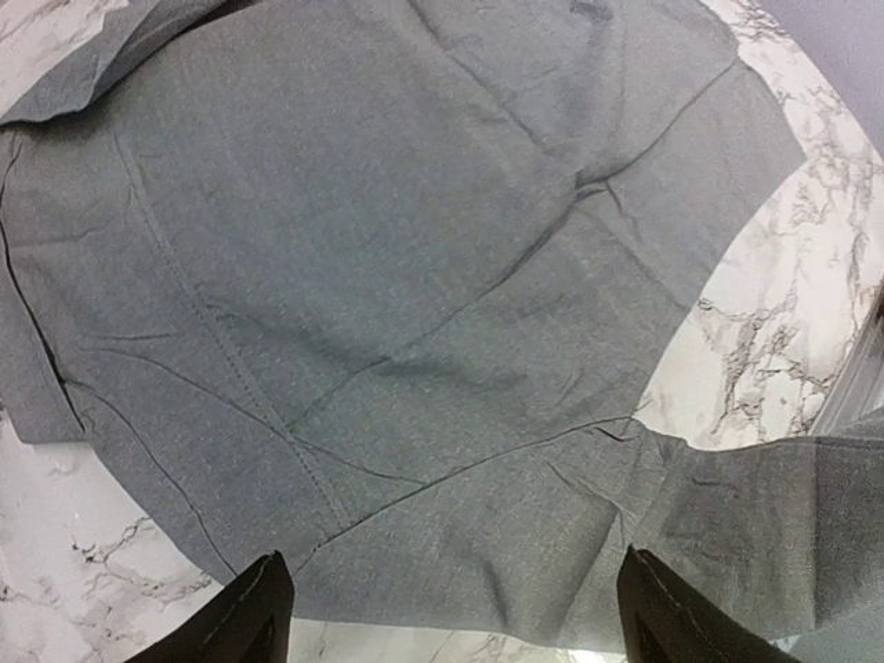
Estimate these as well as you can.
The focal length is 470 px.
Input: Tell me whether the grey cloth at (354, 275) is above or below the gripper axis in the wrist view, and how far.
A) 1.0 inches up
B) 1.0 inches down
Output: A) 1.0 inches up
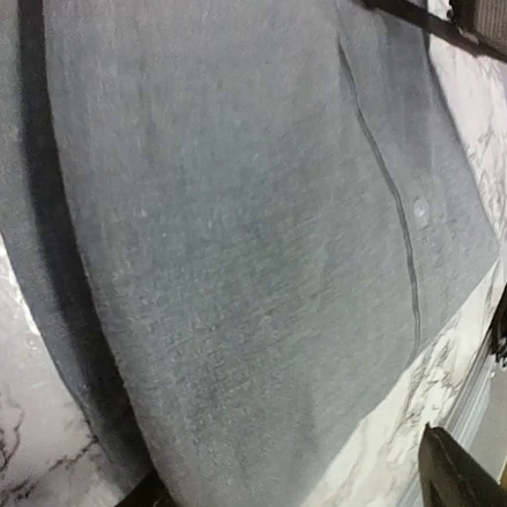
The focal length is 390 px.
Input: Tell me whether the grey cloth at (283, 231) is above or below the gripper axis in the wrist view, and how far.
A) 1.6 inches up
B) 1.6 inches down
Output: A) 1.6 inches up
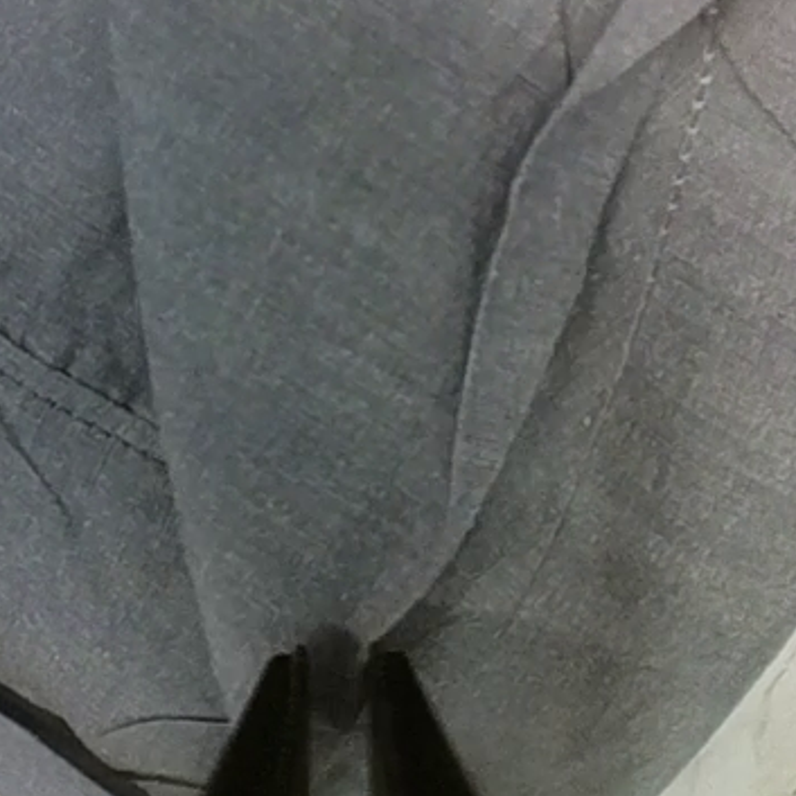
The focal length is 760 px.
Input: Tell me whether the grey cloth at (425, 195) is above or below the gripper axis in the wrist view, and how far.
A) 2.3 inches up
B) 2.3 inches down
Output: A) 2.3 inches up
